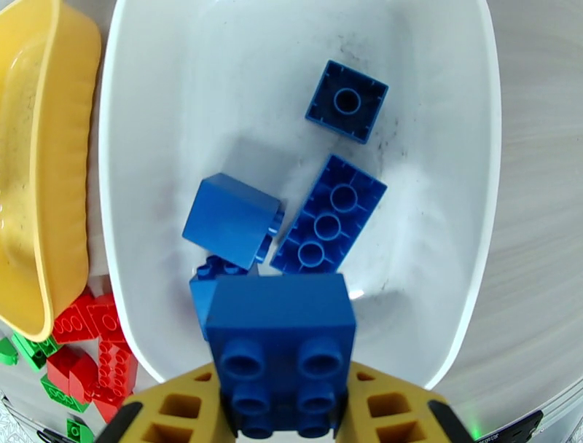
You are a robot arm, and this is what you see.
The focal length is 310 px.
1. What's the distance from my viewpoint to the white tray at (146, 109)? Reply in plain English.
12.7 centimeters, roughly.
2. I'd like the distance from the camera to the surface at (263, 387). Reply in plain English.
I'd estimate 6.3 centimeters.
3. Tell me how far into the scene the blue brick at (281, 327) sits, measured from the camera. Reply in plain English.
Around 5.7 centimeters.
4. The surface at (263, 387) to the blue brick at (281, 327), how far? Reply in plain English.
approx 1.9 centimeters
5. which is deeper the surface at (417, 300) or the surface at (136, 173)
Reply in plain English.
The surface at (417, 300) lies farther out.
